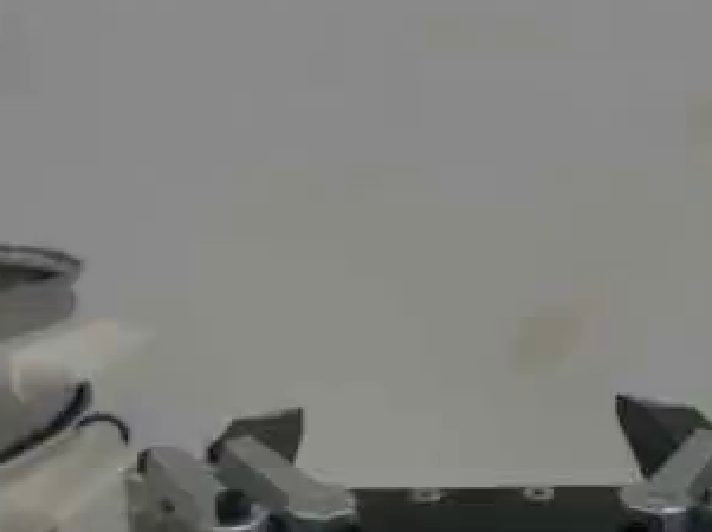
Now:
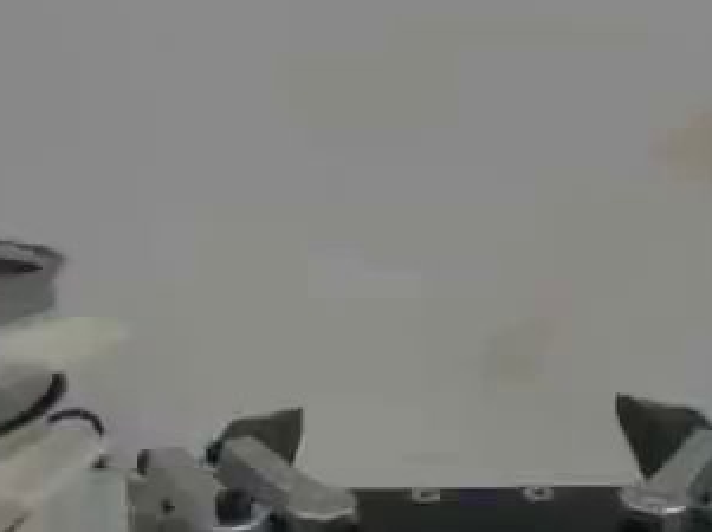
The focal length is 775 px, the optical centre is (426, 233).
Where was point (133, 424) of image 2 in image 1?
[155, 423]
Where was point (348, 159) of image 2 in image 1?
[365, 147]
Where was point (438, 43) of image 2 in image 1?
[452, 23]
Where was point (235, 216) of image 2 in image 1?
[252, 210]
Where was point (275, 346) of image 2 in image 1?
[299, 341]
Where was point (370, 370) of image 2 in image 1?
[397, 361]
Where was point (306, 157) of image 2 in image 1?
[321, 147]
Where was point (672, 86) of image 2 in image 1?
[696, 55]
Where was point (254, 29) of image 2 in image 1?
[261, 18]
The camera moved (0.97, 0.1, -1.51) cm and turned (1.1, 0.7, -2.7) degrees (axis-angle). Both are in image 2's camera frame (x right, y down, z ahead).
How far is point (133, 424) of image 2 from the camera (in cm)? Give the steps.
In image 1: (155, 423)
Lens distortion: small
With the camera's turn undone = (155, 423) rotated by (-1.1, -0.7, 2.7) degrees = (134, 426)
Parallax in y = 426 - 424 = 2 px, too small to triangulate
Depth ~ 67.9 cm
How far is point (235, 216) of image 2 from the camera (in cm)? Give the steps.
In image 1: (252, 210)
Lens distortion: small
With the camera's turn undone = (252, 210) rotated by (-1.1, -0.7, 2.7) degrees = (243, 216)
Parallax in x = 243 - 235 = 8 px, too small to triangulate
Depth ~ 64.9 cm
